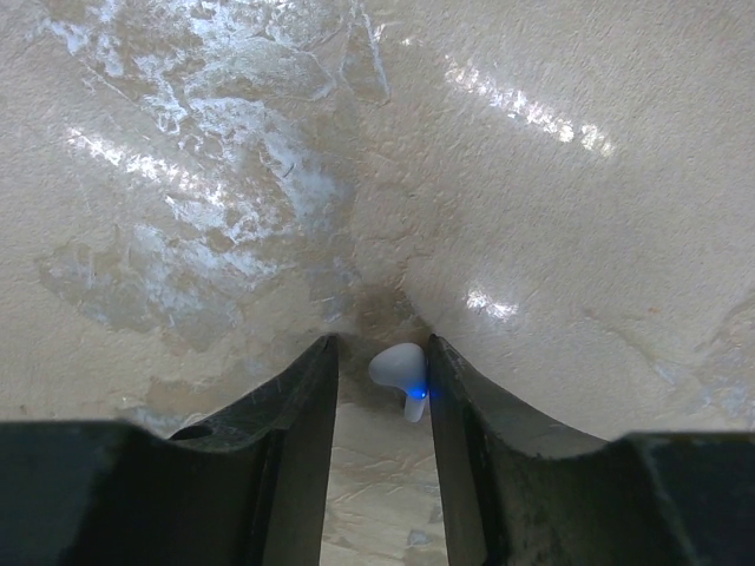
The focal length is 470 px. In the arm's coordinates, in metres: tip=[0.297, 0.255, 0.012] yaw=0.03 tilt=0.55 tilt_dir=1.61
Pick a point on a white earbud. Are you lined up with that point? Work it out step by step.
White earbud: at (399, 366)
Spot straight below the gripper: (382, 343)
Offset right in the image ≈ 0.006 m
Offset up in the image ≈ -0.007 m
Image right, in the arm's axes = (cos(yaw), sin(yaw)) = (cos(0.03), sin(0.03)) = (1.000, 0.030)
Image up, in the arm's axes = (-sin(yaw), cos(yaw)) = (-0.030, 1.000)
Move = offset right · image right + offset up · image up = 0.006 · (1.000, 0.030) + (-0.007) · (-0.030, 1.000) = (0.006, -0.007) m
Goal = tip + move = (0.297, 0.255) + (0.006, -0.007) = (0.303, 0.248) m
Distance to move = √(0.006² + (-0.007)²) = 0.009 m
Lined up (within 0.02 m)? 0.009 < 0.02, so yes
